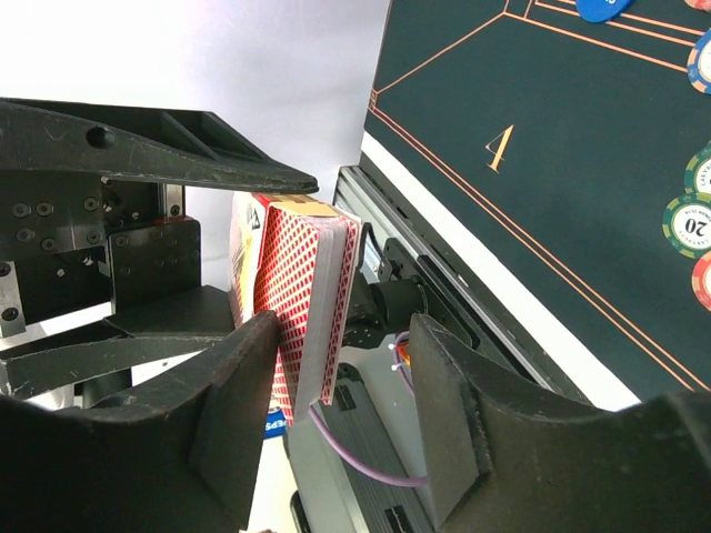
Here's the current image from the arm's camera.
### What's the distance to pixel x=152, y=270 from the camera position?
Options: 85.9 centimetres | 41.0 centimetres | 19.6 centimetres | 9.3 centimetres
19.6 centimetres

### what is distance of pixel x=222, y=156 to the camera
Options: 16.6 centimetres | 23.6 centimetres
16.6 centimetres

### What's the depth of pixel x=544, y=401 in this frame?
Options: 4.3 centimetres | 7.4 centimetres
7.4 centimetres

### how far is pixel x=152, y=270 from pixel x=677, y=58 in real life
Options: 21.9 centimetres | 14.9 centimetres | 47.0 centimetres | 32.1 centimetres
32.1 centimetres

